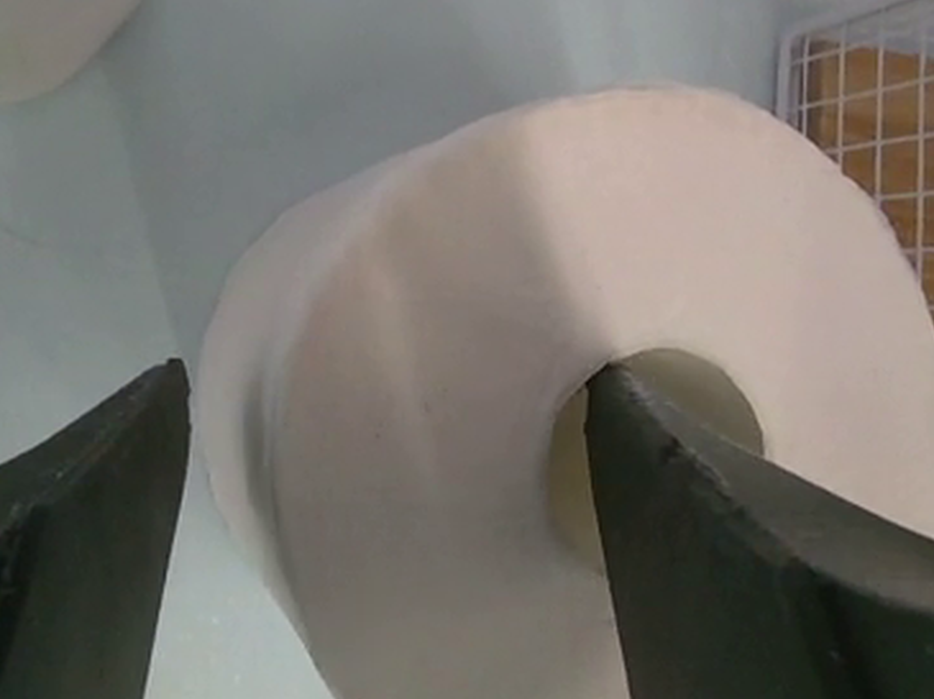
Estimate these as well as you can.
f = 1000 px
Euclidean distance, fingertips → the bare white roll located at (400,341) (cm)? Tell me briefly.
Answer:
Something like 2.3 cm.
